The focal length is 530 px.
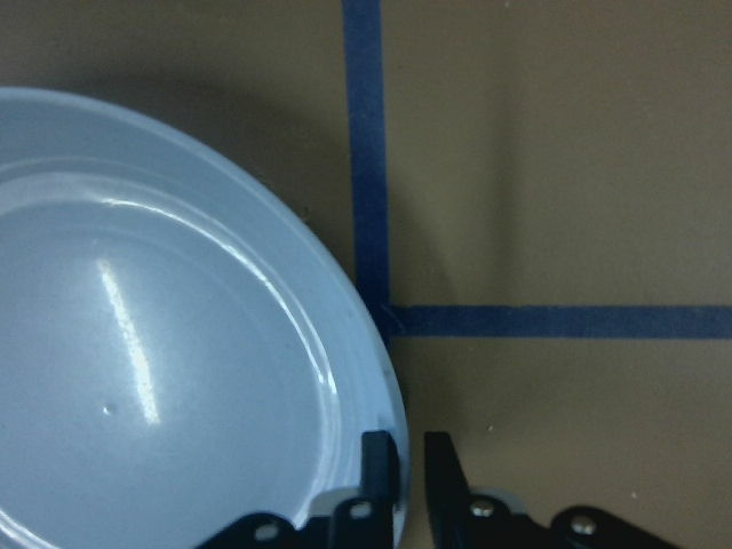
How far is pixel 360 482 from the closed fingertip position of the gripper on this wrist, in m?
0.03

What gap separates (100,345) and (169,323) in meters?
0.03

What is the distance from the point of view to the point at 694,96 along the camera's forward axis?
0.441 ft

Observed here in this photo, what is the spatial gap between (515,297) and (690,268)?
0.156ft

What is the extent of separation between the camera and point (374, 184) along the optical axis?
14.9cm

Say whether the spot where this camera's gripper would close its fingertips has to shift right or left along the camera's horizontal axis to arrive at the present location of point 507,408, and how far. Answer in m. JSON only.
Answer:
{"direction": "right", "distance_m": 0.031}

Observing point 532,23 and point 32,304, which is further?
point 32,304

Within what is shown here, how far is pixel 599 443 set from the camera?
0.16m

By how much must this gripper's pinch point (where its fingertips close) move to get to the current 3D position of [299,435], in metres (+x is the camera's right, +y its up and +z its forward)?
(-0.034, 0.006, 0.012)

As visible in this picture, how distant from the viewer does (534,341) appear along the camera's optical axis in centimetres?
15.6

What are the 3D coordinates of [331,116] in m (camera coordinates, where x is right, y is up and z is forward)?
(-0.010, 0.043, 0.144)

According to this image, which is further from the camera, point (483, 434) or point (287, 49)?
point (483, 434)

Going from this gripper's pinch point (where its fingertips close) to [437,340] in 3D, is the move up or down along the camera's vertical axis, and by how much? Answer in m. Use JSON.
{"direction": "up", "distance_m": 0.038}

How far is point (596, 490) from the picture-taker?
166mm

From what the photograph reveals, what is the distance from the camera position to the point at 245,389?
0.17 meters

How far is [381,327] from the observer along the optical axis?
16.1cm

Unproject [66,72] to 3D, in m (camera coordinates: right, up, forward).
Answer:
(-0.085, 0.057, 0.150)

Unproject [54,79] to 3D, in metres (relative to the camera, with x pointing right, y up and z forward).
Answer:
(-0.090, 0.056, 0.151)

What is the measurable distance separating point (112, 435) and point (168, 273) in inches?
2.50

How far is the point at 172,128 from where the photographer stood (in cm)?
13.7

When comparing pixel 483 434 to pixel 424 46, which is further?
pixel 483 434

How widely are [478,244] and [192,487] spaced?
0.13 m

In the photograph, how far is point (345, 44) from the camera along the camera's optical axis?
0.457ft

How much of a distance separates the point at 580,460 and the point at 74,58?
190mm

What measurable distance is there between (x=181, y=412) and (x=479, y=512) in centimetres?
10.7
